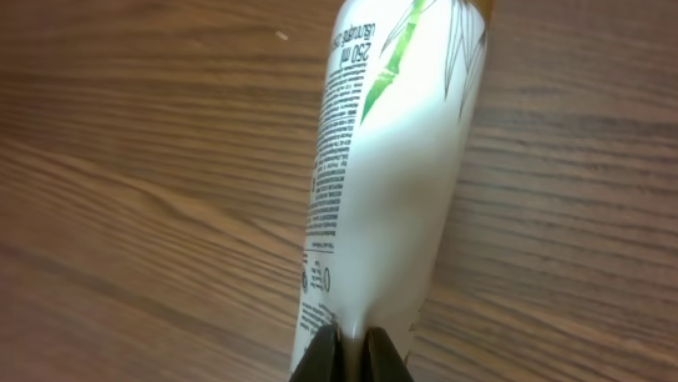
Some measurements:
### Could you estimate how far the spot at (318, 367) is from the camera? Answer in a sentence.
The camera is 2.8 inches from the spot at (318, 367).

### What's the 3D distance the spot at (171, 212) to the spot at (67, 3)? Tell me briefly.
Straight line: 6.8 inches.

### What is the Euclidean distance between the spot at (117, 190) and the spot at (112, 337)? Tell me briefly.
Roughly 3.9 inches in a straight line.

### What depth would a depth sensor at the camera report for the spot at (117, 190)? Tell me briefly.
Maybe 11.0 inches.

